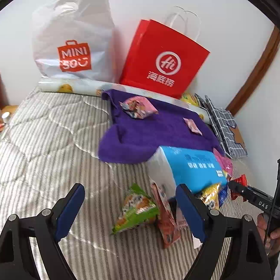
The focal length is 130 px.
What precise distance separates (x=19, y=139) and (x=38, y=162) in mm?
74

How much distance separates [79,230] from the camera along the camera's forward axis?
0.128 m

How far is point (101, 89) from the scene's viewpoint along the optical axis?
0.333 meters

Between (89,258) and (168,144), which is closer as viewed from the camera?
(89,258)

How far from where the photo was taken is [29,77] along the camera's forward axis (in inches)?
14.08

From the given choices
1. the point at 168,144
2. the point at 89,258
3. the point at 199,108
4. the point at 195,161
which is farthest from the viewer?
the point at 199,108

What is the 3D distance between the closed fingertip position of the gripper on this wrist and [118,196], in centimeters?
7.6

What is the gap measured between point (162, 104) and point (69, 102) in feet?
0.902

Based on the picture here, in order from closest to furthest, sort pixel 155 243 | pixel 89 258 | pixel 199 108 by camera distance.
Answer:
pixel 89 258 < pixel 155 243 < pixel 199 108

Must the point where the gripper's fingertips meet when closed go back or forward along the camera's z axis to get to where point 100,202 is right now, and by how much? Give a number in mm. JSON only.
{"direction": "forward", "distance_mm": 42}

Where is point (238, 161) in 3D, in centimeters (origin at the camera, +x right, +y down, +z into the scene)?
(42.4, 8.2, 44.8)

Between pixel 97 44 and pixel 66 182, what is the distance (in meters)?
0.321

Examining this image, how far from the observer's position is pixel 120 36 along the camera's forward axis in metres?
0.354

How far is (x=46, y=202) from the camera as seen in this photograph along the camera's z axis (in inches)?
5.27

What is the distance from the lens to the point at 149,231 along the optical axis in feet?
0.526

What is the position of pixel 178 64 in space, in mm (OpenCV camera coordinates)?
(131, -251, 376)

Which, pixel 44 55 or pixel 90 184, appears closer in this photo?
pixel 90 184

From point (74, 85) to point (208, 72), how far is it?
0.576 meters

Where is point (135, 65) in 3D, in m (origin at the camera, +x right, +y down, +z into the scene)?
(-0.010, -0.234, 0.368)

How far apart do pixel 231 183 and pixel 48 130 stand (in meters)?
0.382

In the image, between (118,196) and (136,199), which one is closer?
(136,199)

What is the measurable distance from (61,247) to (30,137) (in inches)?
7.79

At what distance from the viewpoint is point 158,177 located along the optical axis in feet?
0.690

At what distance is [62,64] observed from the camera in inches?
10.66

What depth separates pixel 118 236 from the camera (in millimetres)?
142

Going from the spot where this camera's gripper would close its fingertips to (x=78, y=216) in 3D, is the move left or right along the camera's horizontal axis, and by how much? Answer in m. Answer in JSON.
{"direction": "left", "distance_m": 0.071}

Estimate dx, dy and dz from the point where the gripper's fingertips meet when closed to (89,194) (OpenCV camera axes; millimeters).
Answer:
(-63, 34, 44)
